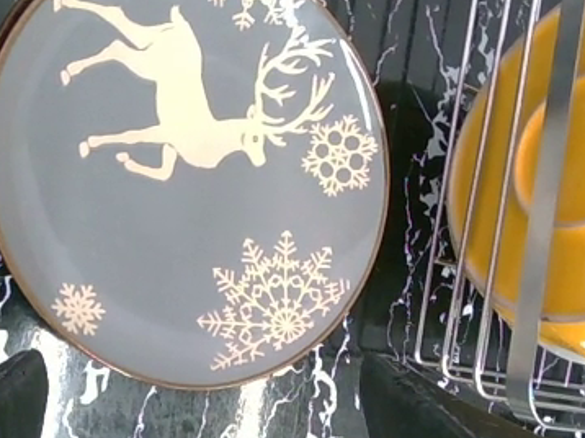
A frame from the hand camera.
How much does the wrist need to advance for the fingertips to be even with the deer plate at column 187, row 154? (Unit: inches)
roughly 7 in
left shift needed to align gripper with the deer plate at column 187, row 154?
yes
